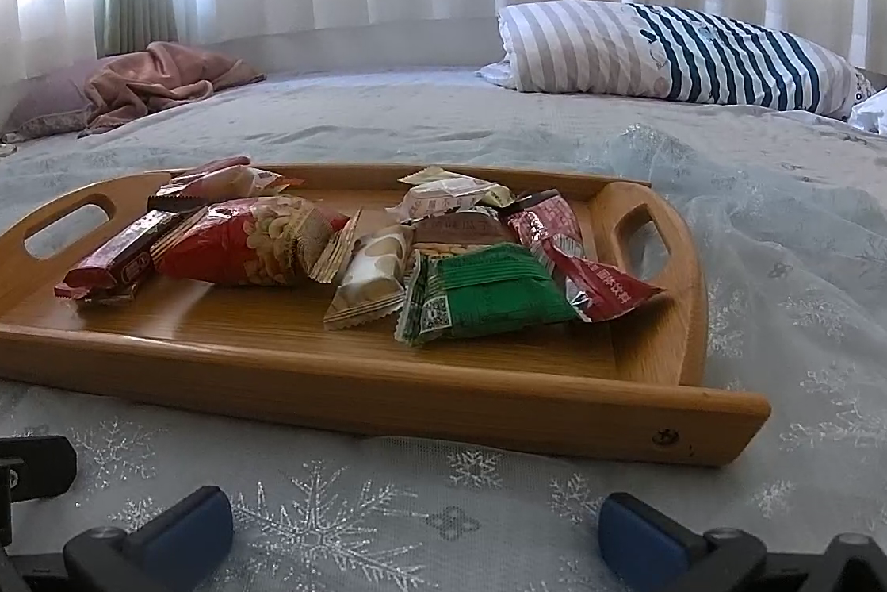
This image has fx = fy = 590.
camera-relative depth of the green packet versus the striped pillow near 563,45: closer or farther?
Answer: closer
to bring the striped pillow near 563,45 to the wooden tray near 606,389, closer to camera or farther from camera?
Answer: closer
Taking the green packet as the starting point, is the wooden tray near 606,389 up or down in the frame?
Answer: down
